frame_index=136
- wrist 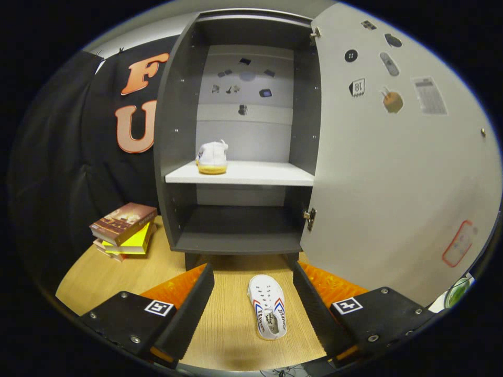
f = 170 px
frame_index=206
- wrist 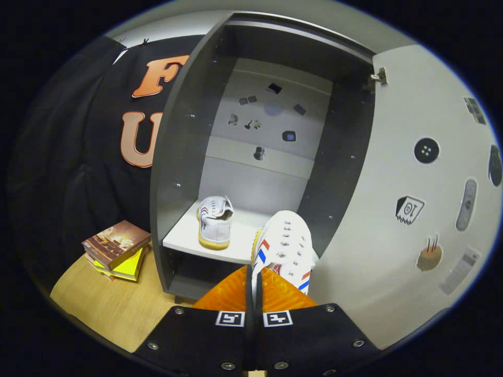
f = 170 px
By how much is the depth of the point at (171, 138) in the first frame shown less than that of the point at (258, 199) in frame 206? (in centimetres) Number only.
22.3
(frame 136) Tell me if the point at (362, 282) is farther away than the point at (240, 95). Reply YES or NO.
NO
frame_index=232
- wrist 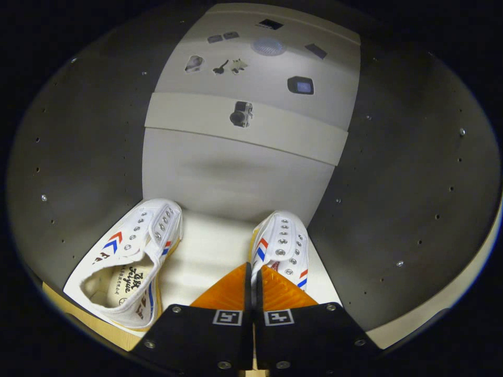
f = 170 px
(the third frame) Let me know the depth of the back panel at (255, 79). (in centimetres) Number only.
22.4
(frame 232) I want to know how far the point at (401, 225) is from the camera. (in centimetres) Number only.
11.7
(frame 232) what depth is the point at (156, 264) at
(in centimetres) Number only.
12.6
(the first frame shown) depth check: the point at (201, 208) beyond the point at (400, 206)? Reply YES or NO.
YES
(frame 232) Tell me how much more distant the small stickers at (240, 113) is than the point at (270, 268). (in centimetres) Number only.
11.8
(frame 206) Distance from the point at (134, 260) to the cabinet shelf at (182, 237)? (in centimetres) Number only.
33.5
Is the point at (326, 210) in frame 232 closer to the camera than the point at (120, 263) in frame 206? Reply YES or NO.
YES
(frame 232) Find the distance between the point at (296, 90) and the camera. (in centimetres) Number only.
23.2
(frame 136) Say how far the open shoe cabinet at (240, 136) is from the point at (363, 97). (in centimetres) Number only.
45.4
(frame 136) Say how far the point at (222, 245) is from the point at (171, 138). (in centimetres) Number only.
31.1
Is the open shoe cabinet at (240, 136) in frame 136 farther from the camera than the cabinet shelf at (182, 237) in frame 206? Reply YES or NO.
YES
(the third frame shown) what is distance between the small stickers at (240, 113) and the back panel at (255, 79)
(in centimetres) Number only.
7.7
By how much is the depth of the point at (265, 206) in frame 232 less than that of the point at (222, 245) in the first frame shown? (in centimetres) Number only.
6.6
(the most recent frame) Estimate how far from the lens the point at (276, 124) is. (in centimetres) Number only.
25.3
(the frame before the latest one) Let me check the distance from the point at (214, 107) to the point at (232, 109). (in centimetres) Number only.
7.2
